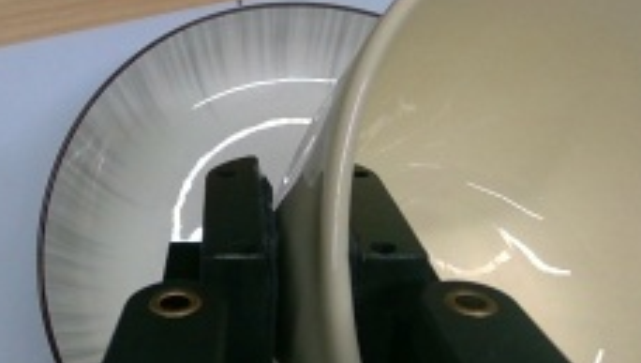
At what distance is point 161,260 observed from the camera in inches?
7.75

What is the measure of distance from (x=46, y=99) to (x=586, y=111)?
0.179 metres

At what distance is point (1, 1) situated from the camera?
0.827ft

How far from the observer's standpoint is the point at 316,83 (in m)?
0.233

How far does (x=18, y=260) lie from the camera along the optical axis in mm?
190

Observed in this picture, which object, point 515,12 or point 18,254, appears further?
point 18,254

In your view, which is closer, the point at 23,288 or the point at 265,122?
the point at 23,288

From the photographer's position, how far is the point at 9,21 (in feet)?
0.816

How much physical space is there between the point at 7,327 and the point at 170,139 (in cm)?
8.3

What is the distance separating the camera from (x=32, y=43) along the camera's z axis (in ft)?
0.751

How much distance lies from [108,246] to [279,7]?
10.5 centimetres

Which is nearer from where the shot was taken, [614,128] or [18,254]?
[614,128]

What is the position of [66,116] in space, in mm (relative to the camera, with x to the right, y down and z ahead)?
(-94, -24, 219)

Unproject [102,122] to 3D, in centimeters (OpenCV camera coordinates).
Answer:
(-7.0, -1.9, 19.0)

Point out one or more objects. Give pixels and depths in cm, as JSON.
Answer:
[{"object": "cream bowl", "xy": [580, 170], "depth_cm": 14.2}]

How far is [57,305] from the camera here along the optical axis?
0.525ft

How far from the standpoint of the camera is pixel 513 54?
0.124 metres

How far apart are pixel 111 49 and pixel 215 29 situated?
5.0 centimetres
